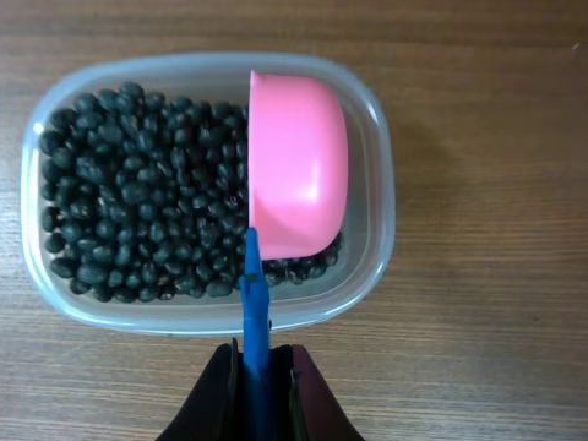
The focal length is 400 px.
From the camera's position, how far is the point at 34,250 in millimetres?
160

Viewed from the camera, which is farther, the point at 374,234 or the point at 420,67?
the point at 420,67

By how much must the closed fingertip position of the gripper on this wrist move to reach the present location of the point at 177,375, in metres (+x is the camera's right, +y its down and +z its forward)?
(-0.062, 0.057, 0.136)

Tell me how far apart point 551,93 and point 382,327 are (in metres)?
0.179

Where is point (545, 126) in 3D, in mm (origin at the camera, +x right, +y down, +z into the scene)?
(155, -58, 256)

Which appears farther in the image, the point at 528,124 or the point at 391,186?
the point at 528,124

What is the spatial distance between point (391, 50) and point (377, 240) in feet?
0.471

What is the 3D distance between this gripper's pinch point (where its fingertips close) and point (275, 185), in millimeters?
61

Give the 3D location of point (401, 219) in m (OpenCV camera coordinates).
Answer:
(0.064, 0.000, 0.245)

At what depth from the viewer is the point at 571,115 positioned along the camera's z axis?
0.257 meters

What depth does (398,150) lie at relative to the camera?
24.9 centimetres

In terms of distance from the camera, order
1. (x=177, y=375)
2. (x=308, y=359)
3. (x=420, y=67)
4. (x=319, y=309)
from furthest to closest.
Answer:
(x=420, y=67) → (x=177, y=375) → (x=319, y=309) → (x=308, y=359)

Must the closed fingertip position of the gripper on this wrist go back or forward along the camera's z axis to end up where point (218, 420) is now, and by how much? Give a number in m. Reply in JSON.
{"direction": "back", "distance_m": 0.034}

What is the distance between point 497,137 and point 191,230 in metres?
0.194

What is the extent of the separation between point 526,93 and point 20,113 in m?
0.317

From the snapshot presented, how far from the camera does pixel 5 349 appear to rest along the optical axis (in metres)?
0.225

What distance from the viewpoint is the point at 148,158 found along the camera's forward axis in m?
0.177

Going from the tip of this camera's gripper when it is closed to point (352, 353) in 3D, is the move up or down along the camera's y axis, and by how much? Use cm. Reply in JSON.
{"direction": "down", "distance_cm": 4.4}

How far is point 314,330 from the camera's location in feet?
0.780

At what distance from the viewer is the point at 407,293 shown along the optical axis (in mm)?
243

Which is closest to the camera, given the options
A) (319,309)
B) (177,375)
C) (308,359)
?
(308,359)

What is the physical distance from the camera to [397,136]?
0.249 meters

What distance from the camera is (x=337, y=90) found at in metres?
0.176

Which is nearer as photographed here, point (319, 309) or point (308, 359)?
point (308, 359)

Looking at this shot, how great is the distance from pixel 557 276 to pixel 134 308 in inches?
9.52

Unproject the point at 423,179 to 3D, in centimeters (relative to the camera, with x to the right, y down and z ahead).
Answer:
(7.8, -2.5, 24.8)

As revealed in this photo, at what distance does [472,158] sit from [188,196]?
0.174m
